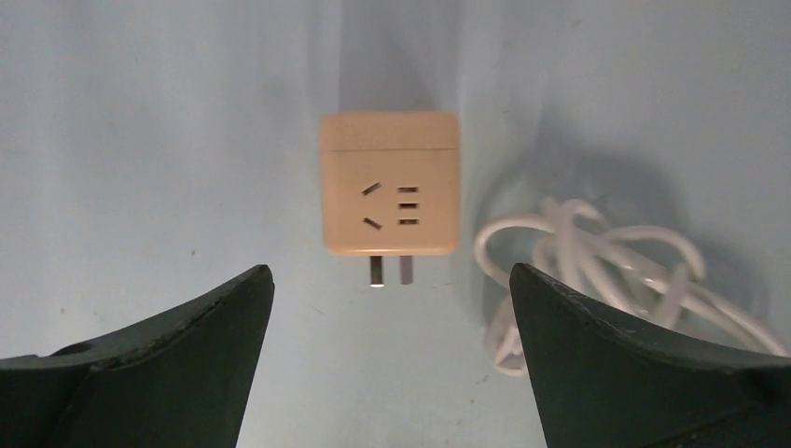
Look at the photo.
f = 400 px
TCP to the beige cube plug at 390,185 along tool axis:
3.1 cm
